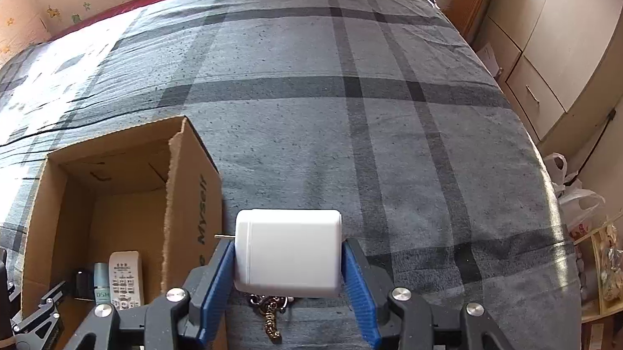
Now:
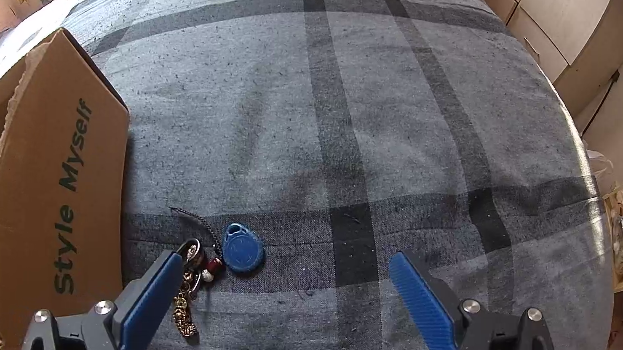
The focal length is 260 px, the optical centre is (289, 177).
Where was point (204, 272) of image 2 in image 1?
[289, 296]
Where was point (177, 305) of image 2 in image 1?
[267, 318]
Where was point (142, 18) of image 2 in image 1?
[203, 78]
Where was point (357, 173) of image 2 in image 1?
[385, 234]
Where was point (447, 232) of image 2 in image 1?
[438, 271]
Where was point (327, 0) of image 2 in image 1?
[363, 85]
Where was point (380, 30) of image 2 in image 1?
[403, 117]
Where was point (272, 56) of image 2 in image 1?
[326, 141]
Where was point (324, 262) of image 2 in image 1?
hidden
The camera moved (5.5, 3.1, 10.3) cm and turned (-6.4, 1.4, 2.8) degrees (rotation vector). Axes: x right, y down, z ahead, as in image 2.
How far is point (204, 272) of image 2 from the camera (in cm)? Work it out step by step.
Same point in image 1: (289, 296)
Lens distortion: too large to triangulate
Depth ≈ 15.8 cm
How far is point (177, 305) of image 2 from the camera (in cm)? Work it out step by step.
Same point in image 1: (267, 318)
Lens distortion: too large to triangulate
Depth ≈ 15.0 cm
